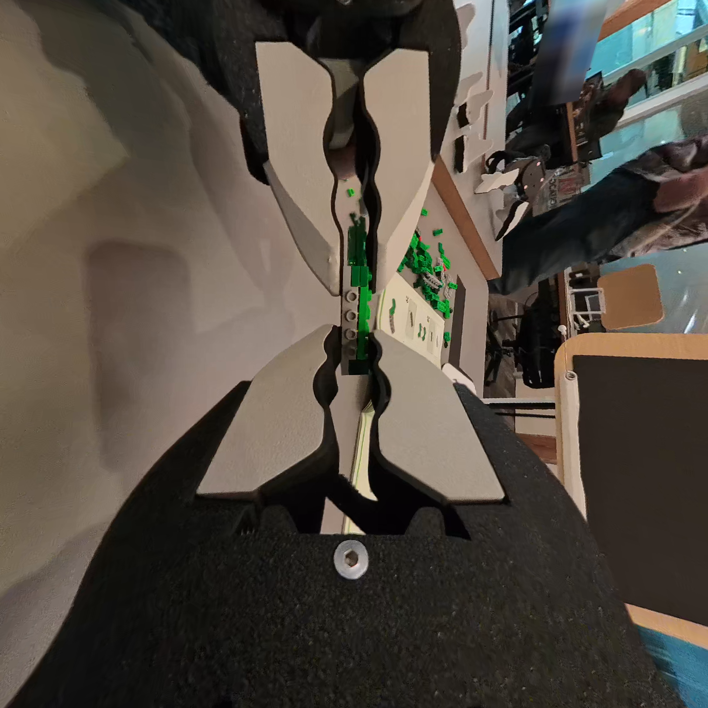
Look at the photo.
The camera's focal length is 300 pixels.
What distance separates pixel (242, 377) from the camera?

About 8.5 inches.

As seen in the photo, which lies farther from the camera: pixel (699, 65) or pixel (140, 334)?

Pixel (699, 65).

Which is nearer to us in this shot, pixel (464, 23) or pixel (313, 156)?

Pixel (313, 156).

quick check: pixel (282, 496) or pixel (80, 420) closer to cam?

Pixel (282, 496).

